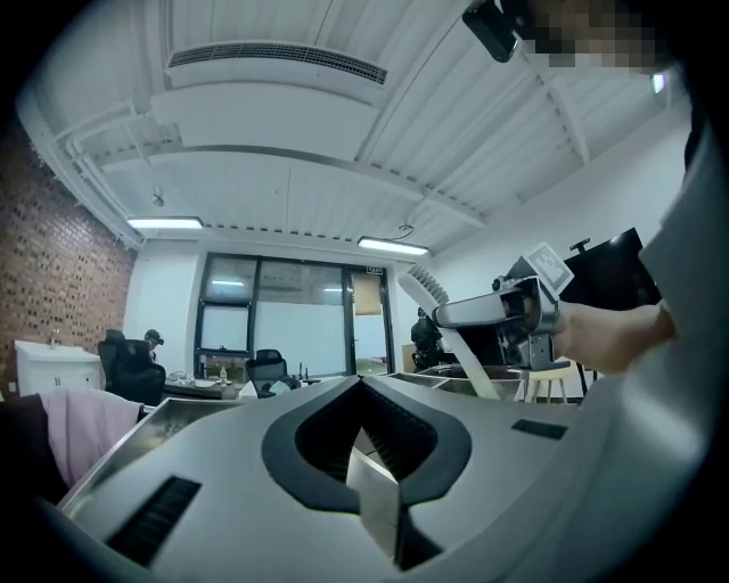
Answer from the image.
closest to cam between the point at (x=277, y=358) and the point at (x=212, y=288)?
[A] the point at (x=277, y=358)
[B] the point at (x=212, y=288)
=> A
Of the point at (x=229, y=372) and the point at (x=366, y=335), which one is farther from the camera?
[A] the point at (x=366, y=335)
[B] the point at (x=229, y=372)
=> A
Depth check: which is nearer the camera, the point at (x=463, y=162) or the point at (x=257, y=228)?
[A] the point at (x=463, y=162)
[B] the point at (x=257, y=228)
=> A
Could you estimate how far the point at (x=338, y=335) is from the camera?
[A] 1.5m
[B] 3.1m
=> B
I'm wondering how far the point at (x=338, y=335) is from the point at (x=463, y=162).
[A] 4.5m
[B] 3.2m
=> B
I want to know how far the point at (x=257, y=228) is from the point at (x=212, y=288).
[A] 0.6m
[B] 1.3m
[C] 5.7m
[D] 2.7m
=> B
